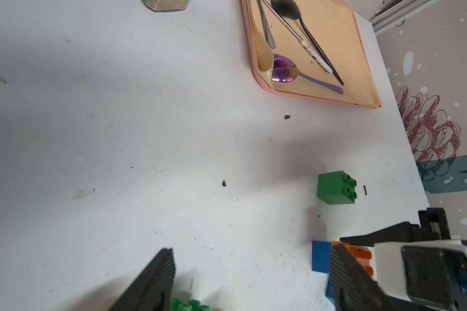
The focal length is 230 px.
Should a centred tool travel towards or away from the left side of the frame to grab the green brick near (x=337, y=185)?
=> away from
Assuming grippers parked at each side edge of the image and the closer one picks things up, will the right gripper pick up the green brick near (x=337, y=185)?
=> yes
